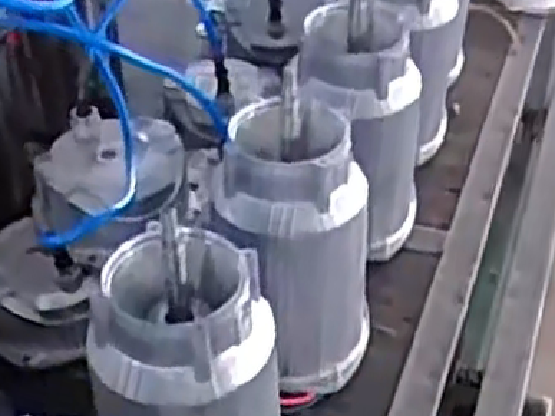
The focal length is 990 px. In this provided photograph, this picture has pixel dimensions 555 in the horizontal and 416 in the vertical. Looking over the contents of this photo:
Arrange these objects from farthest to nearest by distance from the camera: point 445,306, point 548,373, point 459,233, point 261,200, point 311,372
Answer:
point 548,373 > point 459,233 > point 445,306 > point 311,372 > point 261,200

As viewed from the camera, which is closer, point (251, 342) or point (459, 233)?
point (251, 342)

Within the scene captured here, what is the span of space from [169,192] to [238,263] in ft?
0.824

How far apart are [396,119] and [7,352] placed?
1.268ft

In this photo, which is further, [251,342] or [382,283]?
[382,283]

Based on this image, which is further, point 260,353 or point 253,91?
point 253,91

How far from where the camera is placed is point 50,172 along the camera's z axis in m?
0.824

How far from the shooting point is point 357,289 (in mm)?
797

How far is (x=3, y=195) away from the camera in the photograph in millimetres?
1066

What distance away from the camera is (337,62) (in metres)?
0.838

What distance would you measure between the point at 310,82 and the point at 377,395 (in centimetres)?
27.2

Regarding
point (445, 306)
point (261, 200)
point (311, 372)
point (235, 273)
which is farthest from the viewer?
point (445, 306)

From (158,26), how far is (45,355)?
0.534m

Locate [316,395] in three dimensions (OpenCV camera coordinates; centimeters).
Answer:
(3.2, 15.2, 80.1)

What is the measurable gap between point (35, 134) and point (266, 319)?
529 mm

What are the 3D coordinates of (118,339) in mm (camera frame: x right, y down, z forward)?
(-96, 79, 598)

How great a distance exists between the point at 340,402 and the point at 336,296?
3.71 inches

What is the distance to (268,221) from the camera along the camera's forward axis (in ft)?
2.336

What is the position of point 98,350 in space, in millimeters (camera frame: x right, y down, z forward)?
(-111, 88, 613)

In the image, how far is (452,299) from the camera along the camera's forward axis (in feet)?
2.946

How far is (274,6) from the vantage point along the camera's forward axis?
3.518ft

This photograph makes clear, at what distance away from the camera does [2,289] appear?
0.815 meters

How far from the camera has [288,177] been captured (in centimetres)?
70.2
